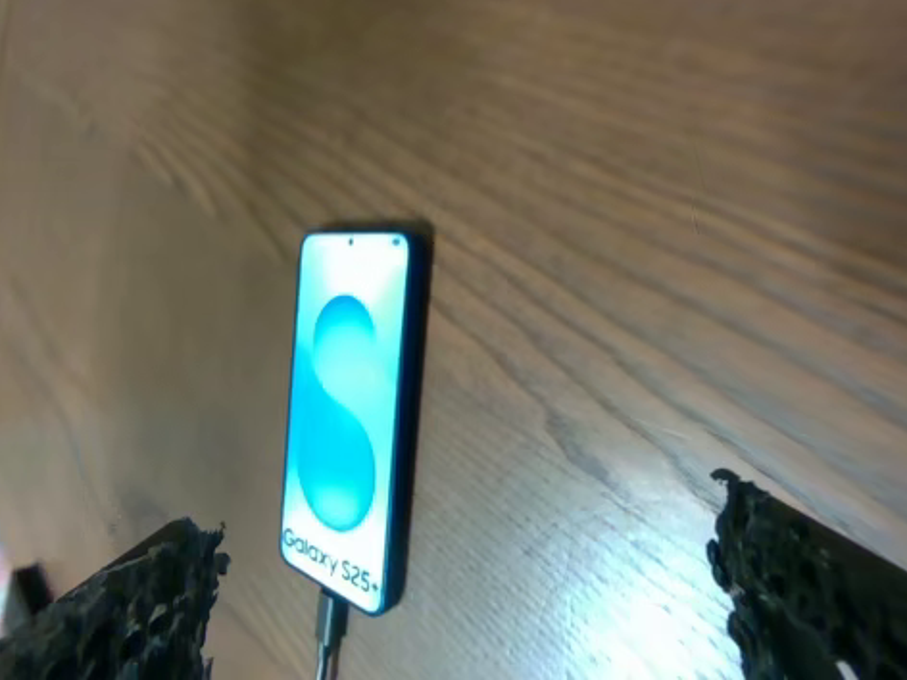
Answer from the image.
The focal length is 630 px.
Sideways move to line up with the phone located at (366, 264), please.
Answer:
3.2 cm left, approximately.
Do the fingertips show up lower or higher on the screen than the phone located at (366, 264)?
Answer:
The fingertips are lower in the photo.
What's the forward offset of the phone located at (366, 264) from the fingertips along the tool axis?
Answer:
Around 17.6 cm forward.
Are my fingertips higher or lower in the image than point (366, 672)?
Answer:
In the image, the fingertips appear higher than point (366, 672).
